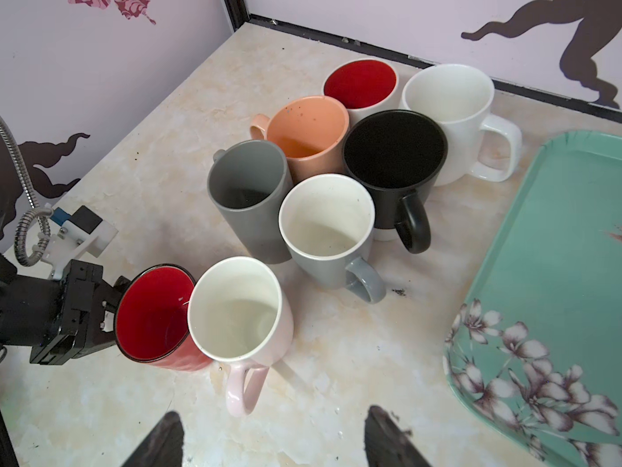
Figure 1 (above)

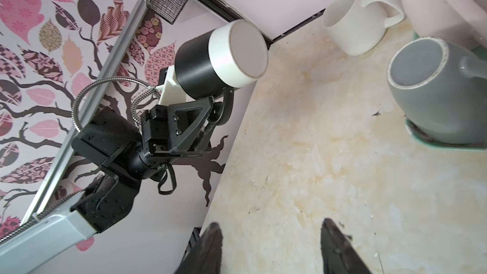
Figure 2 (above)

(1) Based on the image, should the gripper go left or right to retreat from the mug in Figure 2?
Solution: left
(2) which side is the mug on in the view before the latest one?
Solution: right
